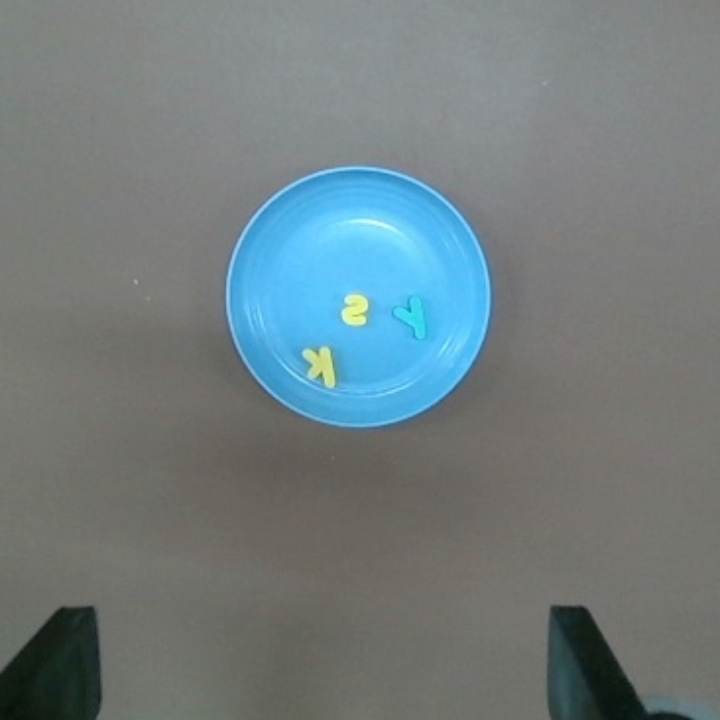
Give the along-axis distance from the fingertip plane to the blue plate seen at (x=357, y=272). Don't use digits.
four hundred thirty-one millimetres

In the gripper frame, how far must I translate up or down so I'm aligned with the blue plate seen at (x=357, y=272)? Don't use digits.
up: seventy-three millimetres

